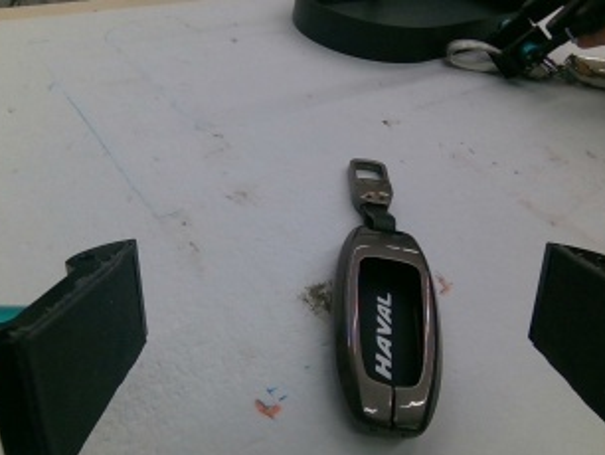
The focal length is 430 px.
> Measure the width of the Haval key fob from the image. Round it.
4 cm
